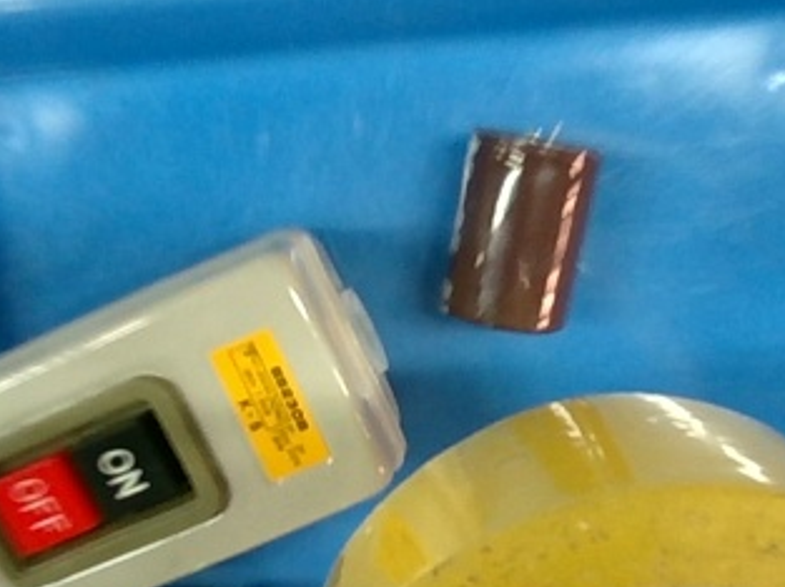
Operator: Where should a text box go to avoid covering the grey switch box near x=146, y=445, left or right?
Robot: right
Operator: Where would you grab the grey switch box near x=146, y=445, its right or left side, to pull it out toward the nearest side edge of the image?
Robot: left
